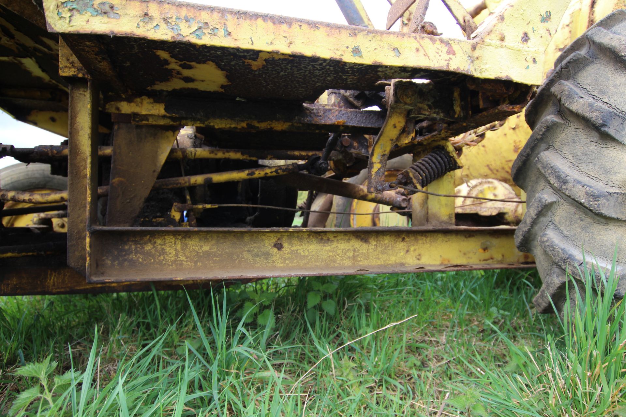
1. How far is the steel angle bracket located at <389, 132> from me, looking through this camera? (Unit: feet) Format: JSON
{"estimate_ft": 4.8}
2. Find the depth of the coil spring. (Unit: feet) Format: JSON
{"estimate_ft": 5.3}
3. How far is the metal bracket located at <135, 168> from where the picture was taken? (Unit: feet) Format: JSON
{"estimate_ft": 4.7}
4. How much distance separates the camera from the spot at pixel <142, 301>? (Unit: feet) Format: JSON
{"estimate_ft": 5.5}
